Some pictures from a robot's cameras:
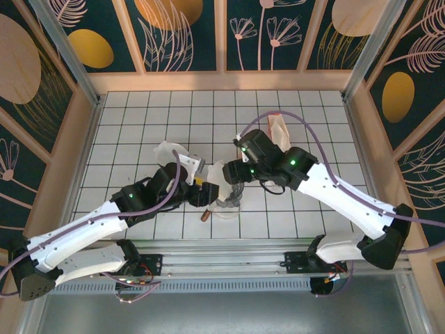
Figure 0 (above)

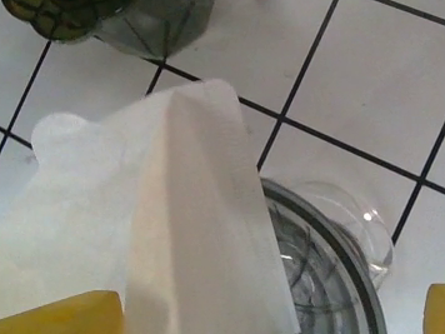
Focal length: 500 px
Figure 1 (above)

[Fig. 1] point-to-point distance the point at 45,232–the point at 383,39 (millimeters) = 258
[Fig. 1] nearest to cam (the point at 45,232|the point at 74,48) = point at 45,232
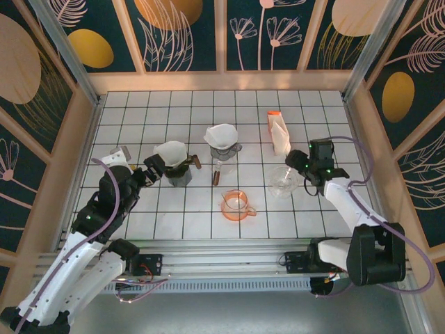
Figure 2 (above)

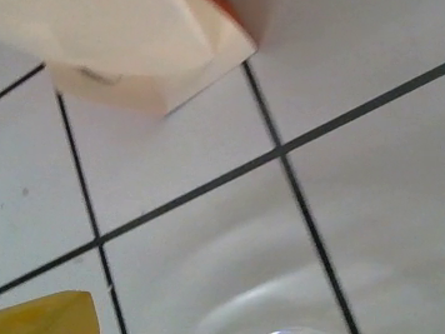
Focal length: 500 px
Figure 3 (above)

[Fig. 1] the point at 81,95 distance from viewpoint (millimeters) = 385
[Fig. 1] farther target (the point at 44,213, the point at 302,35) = point at 302,35
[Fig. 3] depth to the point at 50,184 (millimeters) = 257
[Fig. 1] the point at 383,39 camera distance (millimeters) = 315
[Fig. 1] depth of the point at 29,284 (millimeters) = 131
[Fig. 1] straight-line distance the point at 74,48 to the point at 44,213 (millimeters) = 286
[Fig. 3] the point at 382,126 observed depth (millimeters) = 181
